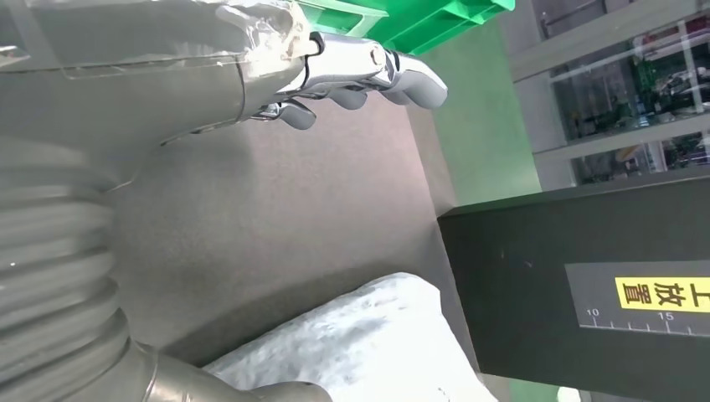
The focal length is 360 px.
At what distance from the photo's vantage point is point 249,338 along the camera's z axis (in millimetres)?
173

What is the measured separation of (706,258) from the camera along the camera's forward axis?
0.201 m

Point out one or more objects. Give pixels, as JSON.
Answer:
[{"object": "parcel", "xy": [360, 352]}, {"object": "column", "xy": [586, 293]}]
